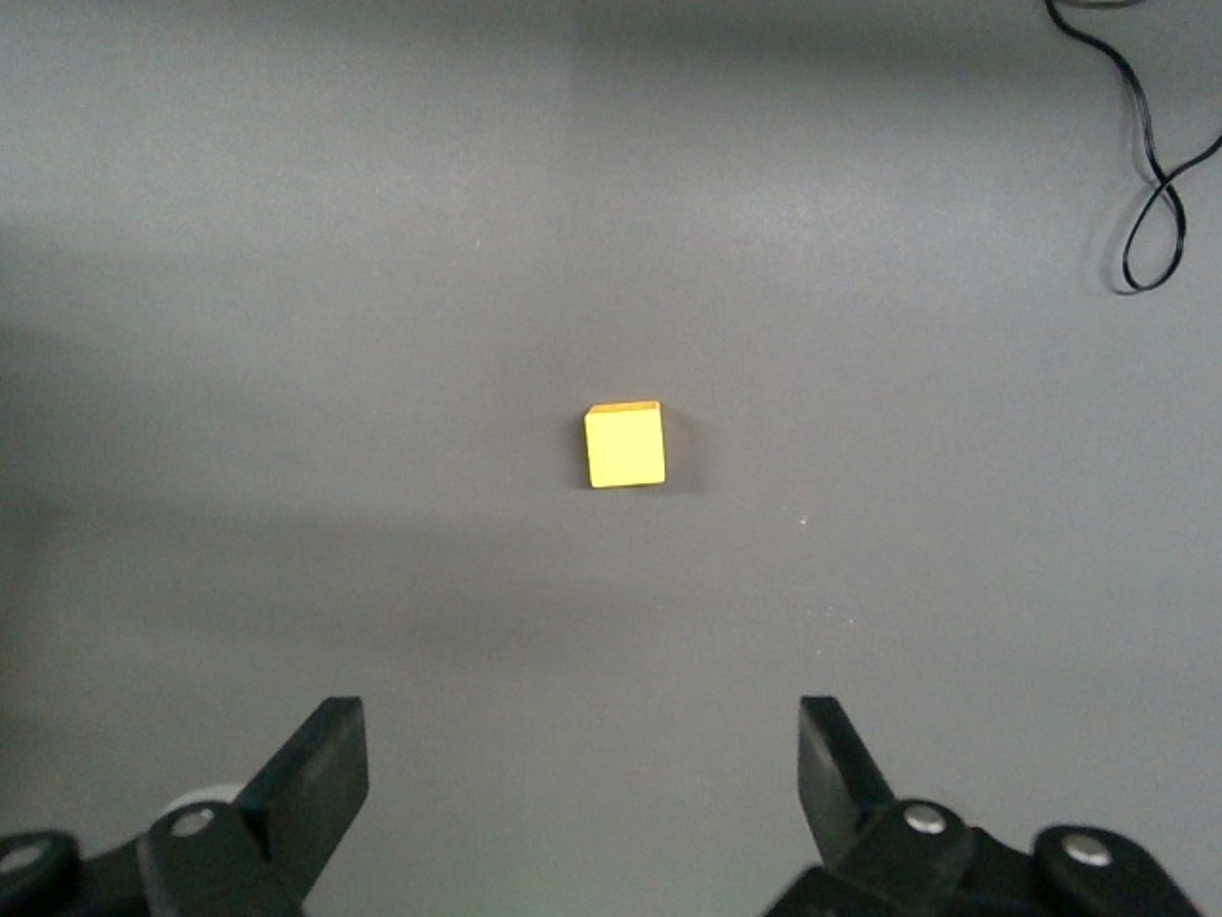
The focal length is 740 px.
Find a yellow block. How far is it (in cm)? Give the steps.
Location: (621, 430)
Edge pixels: (622, 404), (628, 484)
Size in the image = sqrt((628 - 622)^2 + (484 - 404)^2) = 80 px
Physical size: about 5.4 cm
Depth = focal length * physical size / size in the image = 740 * 5.4 / 80 = 50.0 cm
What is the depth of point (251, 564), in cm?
57.7
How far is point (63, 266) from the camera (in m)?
0.540
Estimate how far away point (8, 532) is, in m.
0.581
